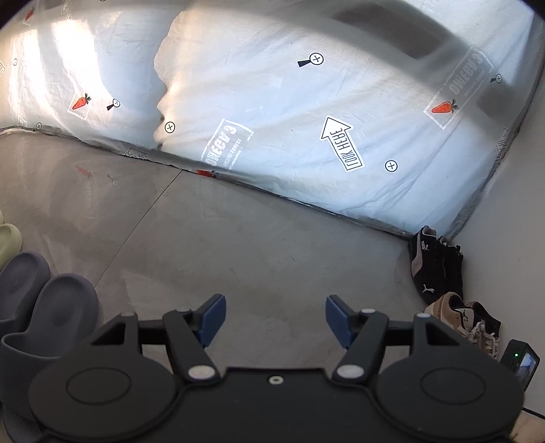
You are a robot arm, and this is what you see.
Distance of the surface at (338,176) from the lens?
Around 21.9 in
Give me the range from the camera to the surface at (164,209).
Around 17.8 in
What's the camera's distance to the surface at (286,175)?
Around 22.6 in
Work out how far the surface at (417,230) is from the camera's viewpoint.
Around 25.7 in
